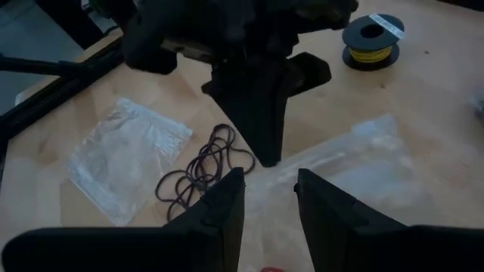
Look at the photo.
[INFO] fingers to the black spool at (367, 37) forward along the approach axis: 23.0 centimetres
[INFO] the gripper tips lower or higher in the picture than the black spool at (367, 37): Lower
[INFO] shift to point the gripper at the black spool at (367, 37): Right 14.0 centimetres; up 6.6 centimetres
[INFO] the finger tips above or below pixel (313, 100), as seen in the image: Below
